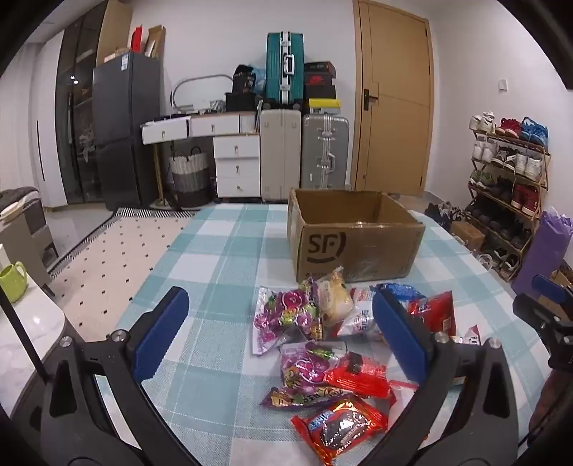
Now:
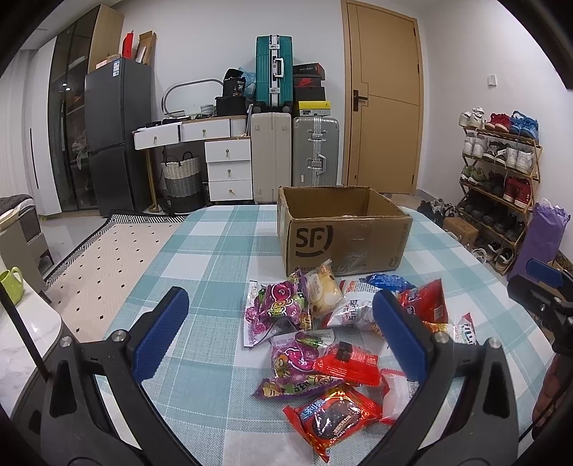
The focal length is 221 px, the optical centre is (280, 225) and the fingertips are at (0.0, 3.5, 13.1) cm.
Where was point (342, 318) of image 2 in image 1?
[352, 328]
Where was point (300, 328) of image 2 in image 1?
[311, 338]
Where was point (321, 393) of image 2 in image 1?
[330, 404]
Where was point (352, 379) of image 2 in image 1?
[361, 391]
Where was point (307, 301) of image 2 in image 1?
[318, 310]
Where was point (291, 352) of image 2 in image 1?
[302, 363]
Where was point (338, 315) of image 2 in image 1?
[349, 325]
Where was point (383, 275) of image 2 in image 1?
[394, 284]
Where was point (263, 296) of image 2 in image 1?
[273, 303]
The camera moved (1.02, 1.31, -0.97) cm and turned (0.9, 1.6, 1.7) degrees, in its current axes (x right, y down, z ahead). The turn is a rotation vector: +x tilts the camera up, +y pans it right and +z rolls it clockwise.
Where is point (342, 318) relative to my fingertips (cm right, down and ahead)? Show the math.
Match in image 1: (352, 328)
Lens distortion: too large to triangulate
Depth by eye ≈ 26.8 cm
Right of the camera ≈ 8.2 cm
Down from the camera ≈ 12.4 cm
From the fingertips = (right, down, depth) - fingertips = (8.2, 12.4, 26.8) - (0.0, 3.5, 13.1) = (8.2, 8.9, 13.7) cm
Is that point where the fingertips would close? no
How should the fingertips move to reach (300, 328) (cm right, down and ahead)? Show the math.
Match in image 1: (311, 338)
Lens distortion: too large to triangulate
Depth by eye ≈ 25.7 cm
Right of the camera ≈ 2.5 cm
Down from the camera ≈ 13.1 cm
From the fingertips = (right, down, depth) - fingertips = (2.5, 13.1, 25.7) - (0.0, 3.5, 13.1) = (2.5, 9.6, 12.6) cm
Is that point where the fingertips would close? no
